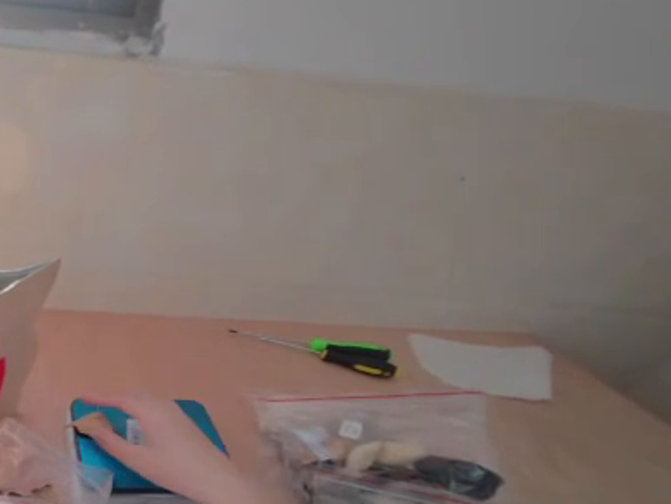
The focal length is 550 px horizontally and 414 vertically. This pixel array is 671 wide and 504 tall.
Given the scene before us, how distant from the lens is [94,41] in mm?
520

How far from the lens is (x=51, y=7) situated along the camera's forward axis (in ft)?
1.595

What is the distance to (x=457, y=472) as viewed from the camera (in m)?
0.480

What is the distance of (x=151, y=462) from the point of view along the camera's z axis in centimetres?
34.2

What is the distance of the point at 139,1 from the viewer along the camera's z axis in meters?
0.515

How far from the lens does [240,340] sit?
0.708 metres

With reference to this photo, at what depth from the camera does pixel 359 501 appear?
0.444 m
